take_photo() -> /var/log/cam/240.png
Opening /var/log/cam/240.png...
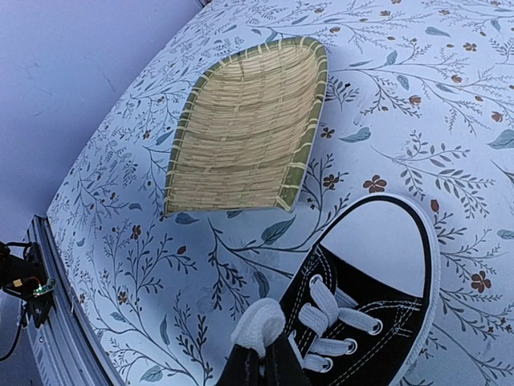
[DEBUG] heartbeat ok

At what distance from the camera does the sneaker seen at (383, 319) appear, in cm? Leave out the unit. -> 12.1
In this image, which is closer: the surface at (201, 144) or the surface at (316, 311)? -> surface at (316, 311)
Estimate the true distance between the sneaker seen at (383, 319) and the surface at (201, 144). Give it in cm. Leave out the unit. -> 22.7
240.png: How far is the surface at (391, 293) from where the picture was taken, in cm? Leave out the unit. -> 12.4
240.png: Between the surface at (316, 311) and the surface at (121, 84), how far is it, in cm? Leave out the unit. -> 67.7
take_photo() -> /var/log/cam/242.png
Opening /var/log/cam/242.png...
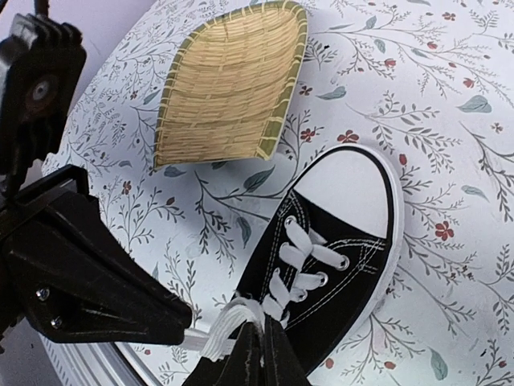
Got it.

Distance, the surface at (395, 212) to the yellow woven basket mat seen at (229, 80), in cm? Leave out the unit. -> 22.0
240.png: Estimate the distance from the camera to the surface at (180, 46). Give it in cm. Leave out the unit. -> 51.3
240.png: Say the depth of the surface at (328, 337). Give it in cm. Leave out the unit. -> 12.7
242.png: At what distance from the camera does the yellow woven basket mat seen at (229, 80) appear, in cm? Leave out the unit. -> 28.3
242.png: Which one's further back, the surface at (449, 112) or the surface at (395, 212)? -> surface at (449, 112)
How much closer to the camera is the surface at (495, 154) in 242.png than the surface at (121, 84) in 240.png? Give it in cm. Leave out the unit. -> 43.5
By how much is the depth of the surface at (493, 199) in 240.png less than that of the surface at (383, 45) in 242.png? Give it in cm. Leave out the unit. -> 8.4
